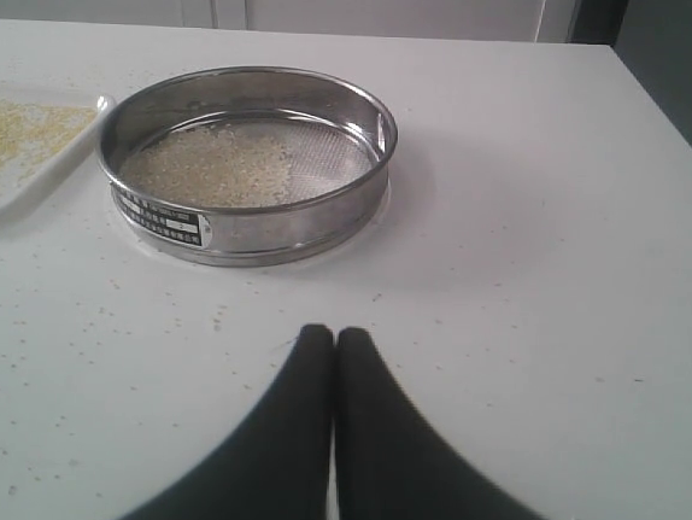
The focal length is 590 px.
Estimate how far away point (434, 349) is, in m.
0.315
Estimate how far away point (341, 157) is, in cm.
46.3
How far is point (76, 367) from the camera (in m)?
0.305
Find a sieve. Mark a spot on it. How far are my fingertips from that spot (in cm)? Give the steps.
Where the fingertips would meet: pixel (332, 368), depth ≈ 12.0 cm
Sieve: pixel (286, 149), depth ≈ 47.2 cm
Ahead = object depth − fingertip depth = 47.2 − 12.0 = 35.2 cm
Right of the fingertips ≈ -3.8 cm
Down from the fingertips ≈ -8.1 cm
Straight-line distance = √(ahead² + right² + down²) = √(35.2² + (-3.8)² + (-8.1)²) = 36.3 cm
